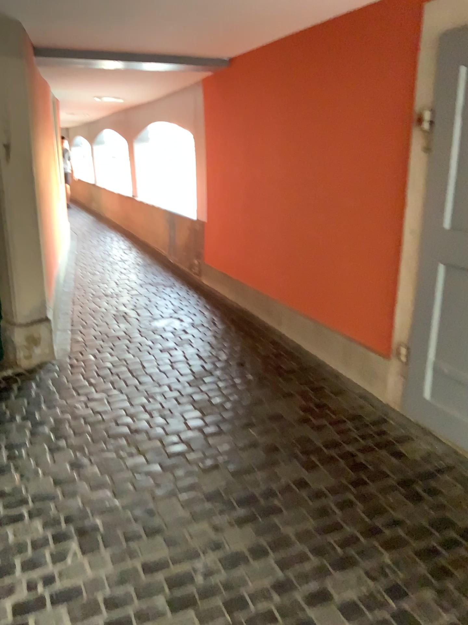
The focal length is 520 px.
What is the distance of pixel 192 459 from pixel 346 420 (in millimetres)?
884

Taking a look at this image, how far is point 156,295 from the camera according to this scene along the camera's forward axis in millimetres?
4996

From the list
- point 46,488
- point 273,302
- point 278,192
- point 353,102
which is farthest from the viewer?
point 273,302

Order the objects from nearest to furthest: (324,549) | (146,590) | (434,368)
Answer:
1. (146,590)
2. (324,549)
3. (434,368)

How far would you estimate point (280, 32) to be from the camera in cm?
329

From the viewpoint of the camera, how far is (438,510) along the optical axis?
83.5 inches

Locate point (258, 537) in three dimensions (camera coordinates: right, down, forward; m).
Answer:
(0.09, 0.86, 1.98)

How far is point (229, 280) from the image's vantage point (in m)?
4.90

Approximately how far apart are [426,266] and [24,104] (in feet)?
8.33

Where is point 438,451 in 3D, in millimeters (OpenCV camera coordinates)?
(989, 683, 2514)

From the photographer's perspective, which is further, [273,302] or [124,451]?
[273,302]

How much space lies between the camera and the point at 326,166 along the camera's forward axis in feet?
10.7

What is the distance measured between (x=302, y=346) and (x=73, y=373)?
62.4 inches

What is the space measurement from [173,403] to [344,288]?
127cm

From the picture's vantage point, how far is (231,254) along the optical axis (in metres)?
4.80

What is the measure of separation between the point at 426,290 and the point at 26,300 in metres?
2.41

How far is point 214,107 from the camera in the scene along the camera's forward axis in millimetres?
4633

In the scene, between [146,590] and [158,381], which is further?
[158,381]

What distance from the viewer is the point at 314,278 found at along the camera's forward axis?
3.56 m

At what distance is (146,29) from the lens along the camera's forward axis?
3.13 meters

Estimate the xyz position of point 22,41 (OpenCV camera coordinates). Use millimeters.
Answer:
(-1329, -1676, 3232)

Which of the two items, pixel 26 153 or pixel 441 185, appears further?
pixel 26 153

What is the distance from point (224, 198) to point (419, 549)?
3530 millimetres
